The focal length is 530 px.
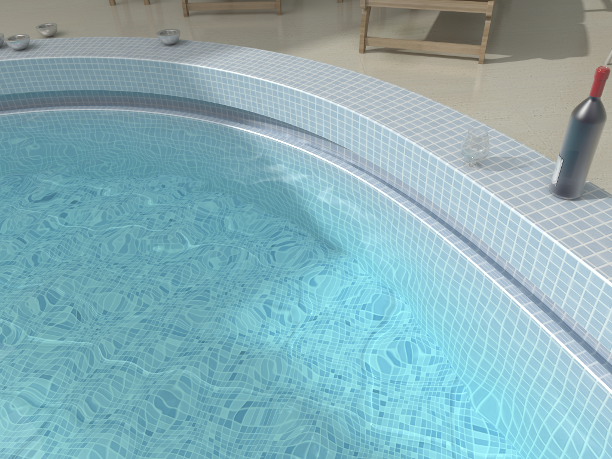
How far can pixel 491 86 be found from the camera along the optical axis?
107 inches

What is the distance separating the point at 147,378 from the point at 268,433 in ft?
1.44

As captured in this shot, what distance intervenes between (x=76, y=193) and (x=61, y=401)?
3.99ft

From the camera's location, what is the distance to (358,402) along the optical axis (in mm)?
1586

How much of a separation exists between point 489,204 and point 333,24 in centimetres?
225

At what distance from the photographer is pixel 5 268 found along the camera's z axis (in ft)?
7.01

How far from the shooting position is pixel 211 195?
2.49 m

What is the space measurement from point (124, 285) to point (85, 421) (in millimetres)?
581

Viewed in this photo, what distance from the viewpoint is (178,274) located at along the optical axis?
207 cm

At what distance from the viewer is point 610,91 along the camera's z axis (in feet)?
8.59

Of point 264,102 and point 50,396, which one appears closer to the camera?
point 50,396

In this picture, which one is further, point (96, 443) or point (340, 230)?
point (340, 230)

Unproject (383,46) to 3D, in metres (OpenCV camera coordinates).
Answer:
(0.46, -1.08, 3.12)

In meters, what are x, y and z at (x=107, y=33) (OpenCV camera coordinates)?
(-1.38, -1.36, 3.67)

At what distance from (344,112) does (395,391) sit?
1317 mm

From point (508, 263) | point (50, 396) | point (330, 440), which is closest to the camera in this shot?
point (330, 440)

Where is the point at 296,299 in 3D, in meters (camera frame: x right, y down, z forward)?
(-0.04, 0.25, 1.94)

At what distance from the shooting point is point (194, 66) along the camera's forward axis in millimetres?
2908

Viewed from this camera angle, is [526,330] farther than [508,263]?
No

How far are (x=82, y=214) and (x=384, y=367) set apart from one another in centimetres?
155

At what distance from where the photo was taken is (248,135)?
2.95 m

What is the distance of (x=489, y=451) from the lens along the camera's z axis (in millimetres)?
1449

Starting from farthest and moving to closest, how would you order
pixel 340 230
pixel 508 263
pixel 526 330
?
pixel 340 230 → pixel 508 263 → pixel 526 330
